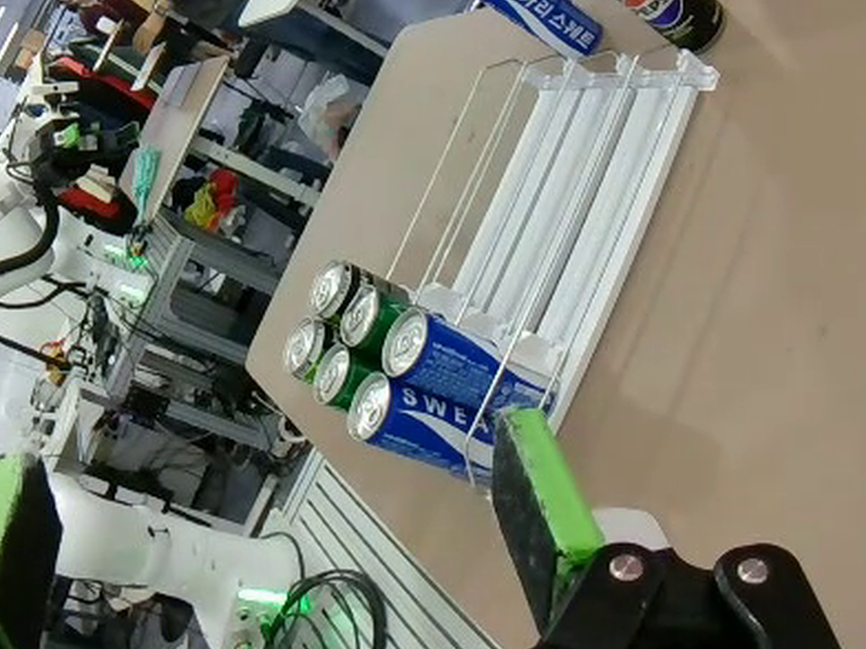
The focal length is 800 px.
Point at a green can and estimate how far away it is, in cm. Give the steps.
Location: (343, 371)
Edge pixels: (320, 402), (354, 358)
Size in pixels = √((354 − 320)² + (402 − 358)²) = 56 px
Real size ≈ 4.5 cm
Depth = focal length × real size / size in pixels = 800 × 4.5 / 56 = 64.3 cm
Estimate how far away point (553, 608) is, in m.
0.104
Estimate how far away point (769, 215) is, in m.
0.491
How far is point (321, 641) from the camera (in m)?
0.962
